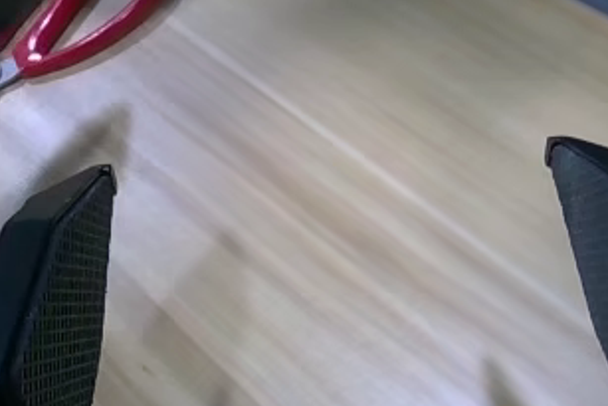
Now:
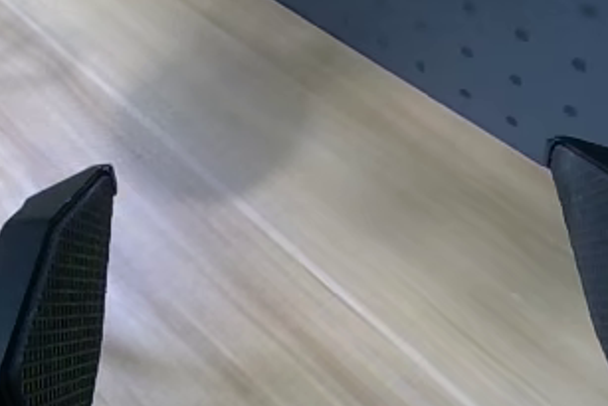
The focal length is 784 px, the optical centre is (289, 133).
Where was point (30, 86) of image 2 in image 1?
out of view
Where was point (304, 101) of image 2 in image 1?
out of view
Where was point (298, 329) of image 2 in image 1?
[231, 136]
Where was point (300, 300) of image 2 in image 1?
[233, 107]
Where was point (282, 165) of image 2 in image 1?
out of view
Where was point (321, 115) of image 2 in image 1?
out of view
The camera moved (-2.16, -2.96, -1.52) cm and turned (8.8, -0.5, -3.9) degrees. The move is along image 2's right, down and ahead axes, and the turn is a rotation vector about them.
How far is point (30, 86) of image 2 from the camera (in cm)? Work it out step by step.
Match in image 1: out of view, so can't triangulate
Depth ≈ 37.3 cm
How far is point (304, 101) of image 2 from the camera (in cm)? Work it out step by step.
Match in image 1: out of view, so can't triangulate
Depth ≈ 34.5 cm
